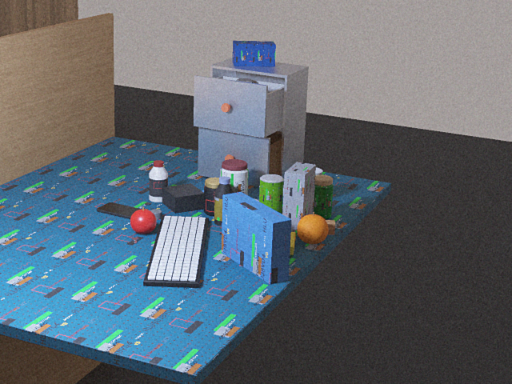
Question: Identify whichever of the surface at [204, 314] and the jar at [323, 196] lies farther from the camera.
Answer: the jar at [323, 196]

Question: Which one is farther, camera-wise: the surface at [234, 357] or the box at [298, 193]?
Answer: the surface at [234, 357]

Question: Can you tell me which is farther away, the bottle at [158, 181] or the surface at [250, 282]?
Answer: the bottle at [158, 181]

